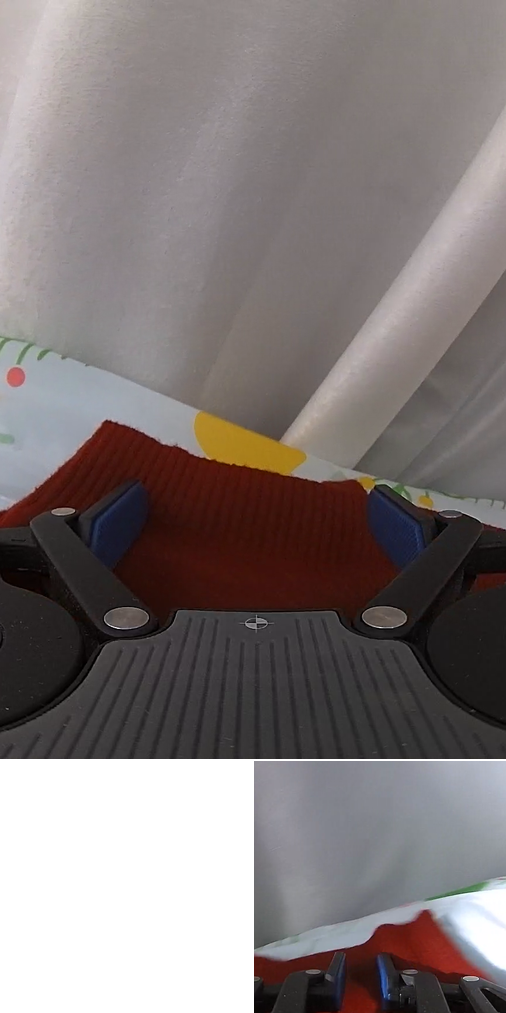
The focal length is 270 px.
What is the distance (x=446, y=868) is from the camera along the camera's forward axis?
266mm

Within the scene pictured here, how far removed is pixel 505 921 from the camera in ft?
0.546

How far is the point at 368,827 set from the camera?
0.236 meters

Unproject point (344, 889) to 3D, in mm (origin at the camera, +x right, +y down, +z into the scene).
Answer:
(-34, 3, 267)

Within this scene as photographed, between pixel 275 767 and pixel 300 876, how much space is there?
0.104m

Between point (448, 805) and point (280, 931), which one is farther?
point (280, 931)

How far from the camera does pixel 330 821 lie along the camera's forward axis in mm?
228

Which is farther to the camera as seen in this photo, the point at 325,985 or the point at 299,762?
the point at 299,762

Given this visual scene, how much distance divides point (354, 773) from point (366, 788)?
0.63 inches

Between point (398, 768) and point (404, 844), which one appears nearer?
point (398, 768)

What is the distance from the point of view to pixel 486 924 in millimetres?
170

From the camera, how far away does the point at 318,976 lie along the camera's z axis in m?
0.093

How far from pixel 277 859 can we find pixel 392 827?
0.352 ft

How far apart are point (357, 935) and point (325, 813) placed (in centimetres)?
10.3

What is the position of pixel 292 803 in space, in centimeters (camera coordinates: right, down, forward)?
(-7.1, -6.9, 21.4)

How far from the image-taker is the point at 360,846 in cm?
24.5

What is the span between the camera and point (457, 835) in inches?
9.77

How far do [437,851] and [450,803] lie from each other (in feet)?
0.155

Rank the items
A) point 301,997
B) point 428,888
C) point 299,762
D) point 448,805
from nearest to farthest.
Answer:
point 301,997 < point 299,762 < point 448,805 < point 428,888

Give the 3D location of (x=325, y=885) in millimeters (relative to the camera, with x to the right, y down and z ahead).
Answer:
(-51, -1, 262)

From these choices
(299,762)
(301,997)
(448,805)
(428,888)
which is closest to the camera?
(301,997)

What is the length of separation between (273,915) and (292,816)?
0.361ft

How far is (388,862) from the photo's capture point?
0.256 m
